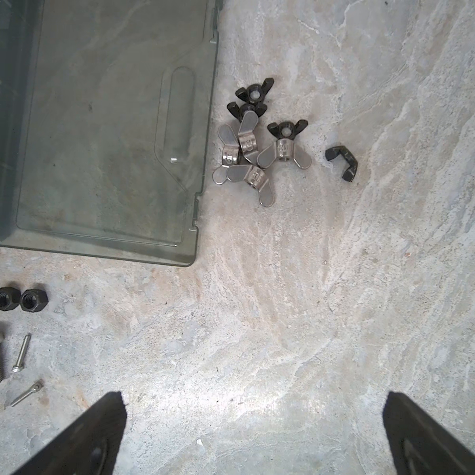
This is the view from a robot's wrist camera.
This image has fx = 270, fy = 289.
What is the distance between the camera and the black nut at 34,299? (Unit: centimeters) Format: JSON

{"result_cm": 28.6}

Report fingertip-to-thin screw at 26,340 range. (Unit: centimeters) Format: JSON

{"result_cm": 30.6}

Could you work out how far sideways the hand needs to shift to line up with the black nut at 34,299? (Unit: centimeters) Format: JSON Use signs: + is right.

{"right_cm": -23.1}

